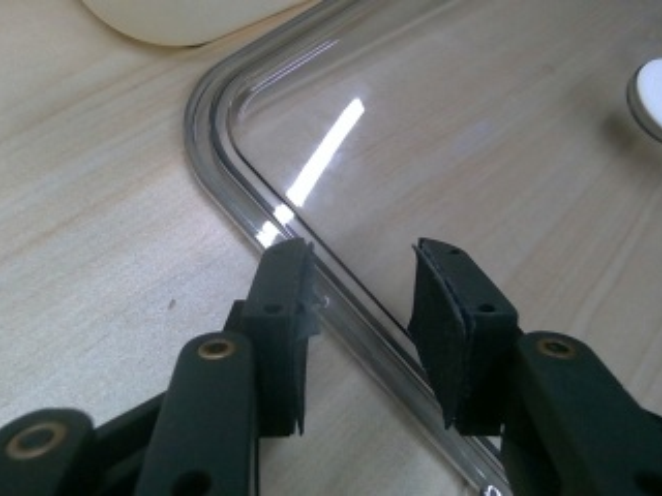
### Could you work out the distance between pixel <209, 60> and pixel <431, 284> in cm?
9.8

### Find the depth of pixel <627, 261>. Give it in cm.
15.6

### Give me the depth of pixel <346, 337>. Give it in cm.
11.4

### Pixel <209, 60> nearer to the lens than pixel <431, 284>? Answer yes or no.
No

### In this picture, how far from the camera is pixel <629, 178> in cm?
17.4

